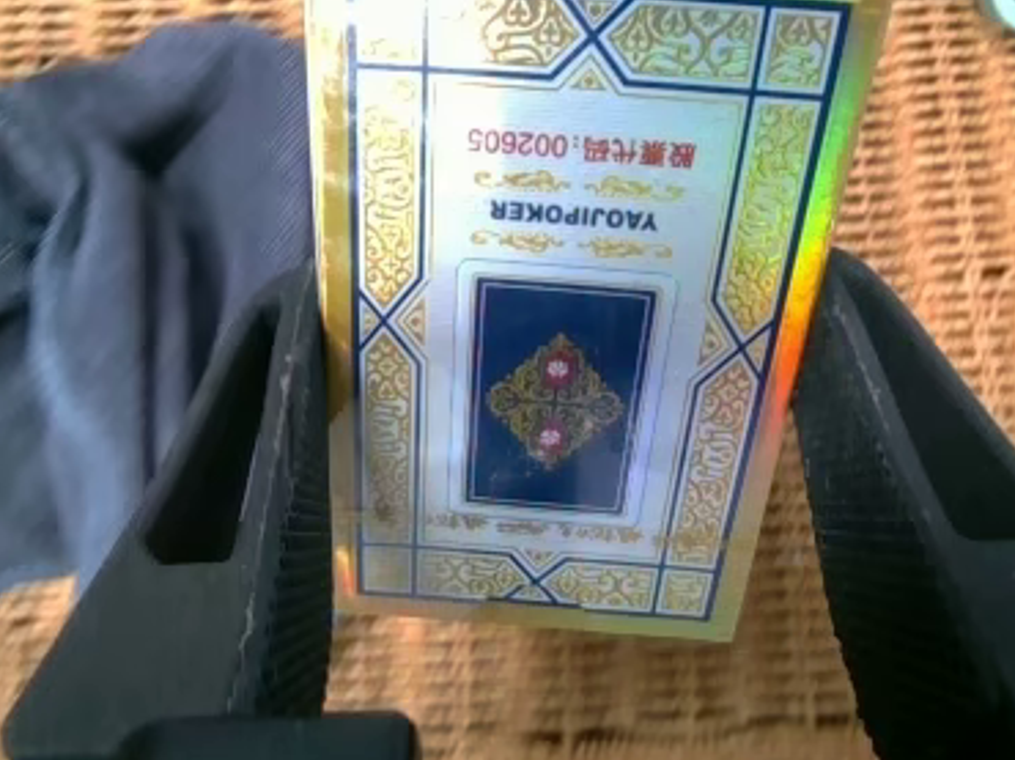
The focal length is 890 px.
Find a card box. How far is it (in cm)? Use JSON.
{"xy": [563, 122], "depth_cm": 9.3}
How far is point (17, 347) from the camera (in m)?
0.197
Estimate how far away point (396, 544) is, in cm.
12.2
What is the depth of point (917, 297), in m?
0.242
